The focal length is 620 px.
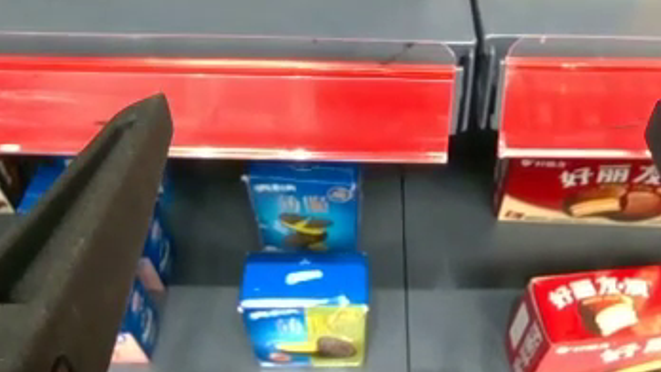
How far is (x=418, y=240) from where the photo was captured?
0.673 m

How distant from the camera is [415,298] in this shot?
0.639 m

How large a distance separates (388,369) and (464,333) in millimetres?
83

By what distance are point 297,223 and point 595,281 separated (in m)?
0.275

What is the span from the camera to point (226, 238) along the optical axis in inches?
26.66

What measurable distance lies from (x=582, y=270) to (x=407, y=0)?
1.576ft

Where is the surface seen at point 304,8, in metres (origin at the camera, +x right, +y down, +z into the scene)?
(-0.011, -0.074, 0.256)

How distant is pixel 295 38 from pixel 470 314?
1.482 feet

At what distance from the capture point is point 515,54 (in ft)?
0.767

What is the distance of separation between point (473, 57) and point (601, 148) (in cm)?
6.6

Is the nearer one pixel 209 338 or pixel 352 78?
pixel 352 78

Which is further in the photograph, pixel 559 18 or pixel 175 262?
pixel 175 262

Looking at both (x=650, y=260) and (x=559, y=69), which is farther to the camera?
(x=650, y=260)

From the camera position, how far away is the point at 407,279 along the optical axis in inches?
25.62

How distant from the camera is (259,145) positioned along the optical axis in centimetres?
26.2

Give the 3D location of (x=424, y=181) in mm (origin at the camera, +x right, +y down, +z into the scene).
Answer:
(107, -6, 705)

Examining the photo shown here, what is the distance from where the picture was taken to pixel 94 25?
25.3 centimetres

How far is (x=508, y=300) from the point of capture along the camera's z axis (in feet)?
2.077

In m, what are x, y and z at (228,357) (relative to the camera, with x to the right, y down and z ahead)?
(-0.095, 0.161, 0.610)

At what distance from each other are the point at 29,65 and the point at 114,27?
0.116ft

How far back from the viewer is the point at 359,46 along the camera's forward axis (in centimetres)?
24.5
